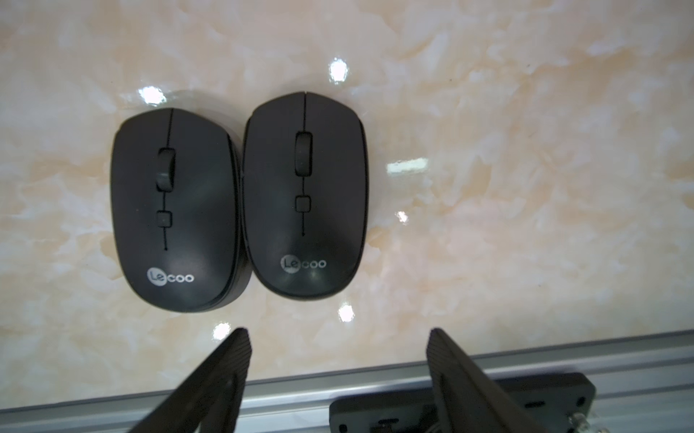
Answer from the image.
the black mouse at [304, 181] how wide -> 55 mm
I'd like the real length of the black mouse at [304, 181], please. -> 88 mm
Please tell me the depth of the black mouse at [304, 181] as seen from the camera. -> 102 mm
